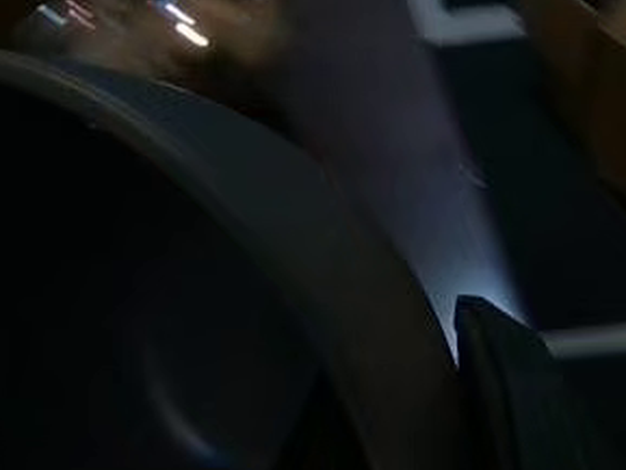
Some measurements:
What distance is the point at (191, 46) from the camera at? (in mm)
Maybe 568 millimetres.
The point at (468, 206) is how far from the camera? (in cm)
44.3 centimetres or so.
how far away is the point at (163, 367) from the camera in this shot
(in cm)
Depth: 14.5 centimetres.
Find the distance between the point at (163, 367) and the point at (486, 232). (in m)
Estimated: 0.300 metres.
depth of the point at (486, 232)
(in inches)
Maybe 16.7 inches.
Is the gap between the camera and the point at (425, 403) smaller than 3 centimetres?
no
